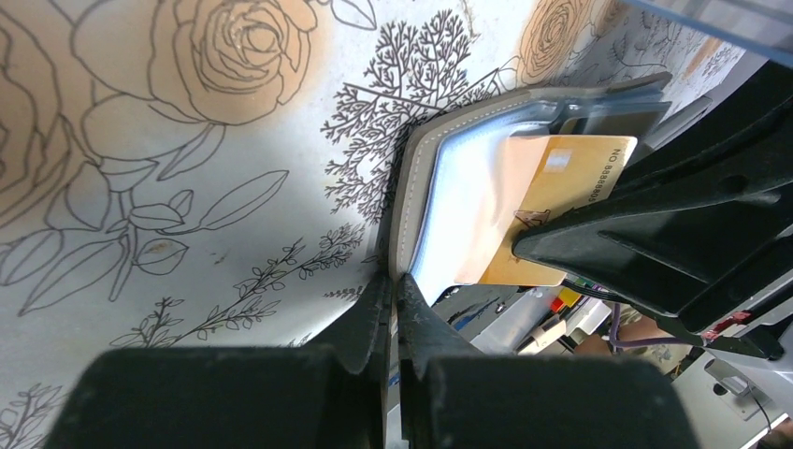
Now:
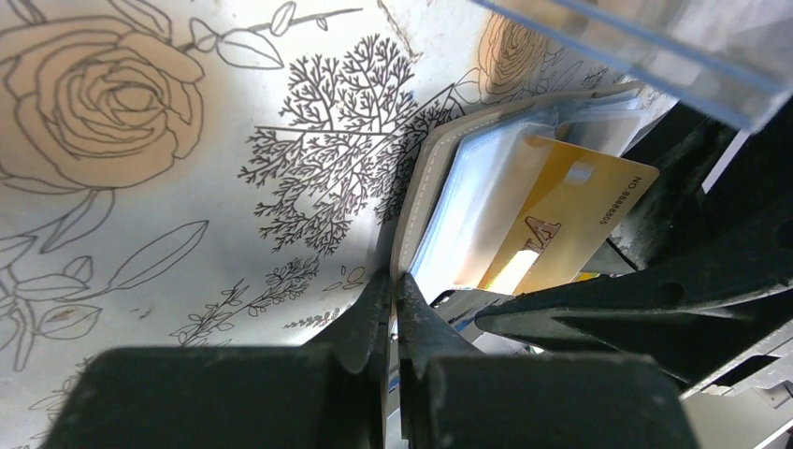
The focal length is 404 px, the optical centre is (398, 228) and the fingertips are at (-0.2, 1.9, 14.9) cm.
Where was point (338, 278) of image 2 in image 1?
[375, 251]
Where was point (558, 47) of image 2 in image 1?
[582, 46]
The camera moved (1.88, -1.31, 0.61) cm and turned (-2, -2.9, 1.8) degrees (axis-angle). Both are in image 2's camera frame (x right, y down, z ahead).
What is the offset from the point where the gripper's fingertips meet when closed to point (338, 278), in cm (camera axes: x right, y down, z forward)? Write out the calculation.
Match in image 1: (375, 251)
Lens distortion: small
Without the rotation = (375, 251) rotated by (2, 2.9, -1.8) degrees = (396, 237)
Parallax in x = 396 - 338 = 58 px
Pixels from centre = 396 - 398 = -2 px
Depth = (focal length × move right - pixels from centre × move ahead) / parallax = (404 × 1.88 - (-2) × 0.61) / 58 = (759.52 - (-1.22)) / 58 = 760.74 / 58 = 13.1 cm
Right of the camera = (x - centre x) × depth / focal length = (338 - 398) × 13.1 / 404 = -1.9 cm
Down from the camera = (y - centre y) × depth / focal length = (278 - 228) × 13.1 / 404 = 1.6 cm
From the fingertips = (right, down, depth) - fingertips = (-1.9, 1.6, 13.1) - (-0.2, 1.9, 14.9) = (-1.7, -0.3, -1.8) cm
Would the fingertips close on that exact spot? maybe
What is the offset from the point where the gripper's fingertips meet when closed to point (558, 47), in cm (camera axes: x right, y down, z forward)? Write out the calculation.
Match in image 1: (582, 46)
Lens distortion: small
Without the rotation = (582, 46) rotated by (2, 2.9, -1.8) degrees = (604, 18)
Parallax in x = 604 - 558 = 46 px
Pixels from centre = 604 - 398 = 206 px
Depth = (focal length × move right - pixels from centre × move ahead) / parallax = (404 × 1.88 - 206 × 0.61) / 46 = (759.52 - 125.66) / 46 = 633.86 / 46 = 13.8 cm
Right of the camera = (x - centre x) × depth / focal length = (558 - 398) × 13.8 / 404 = 5.5 cm
Down from the camera = (y - centre y) × depth / focal length = (47 - 228) × 13.8 / 404 = -6.2 cm
From the fingertips = (right, down, depth) - fingertips = (5.5, -6.2, 13.8) - (-0.2, 1.9, 14.9) = (5.7, -8.1, -1.1) cm
Would the fingertips close on that exact spot? no
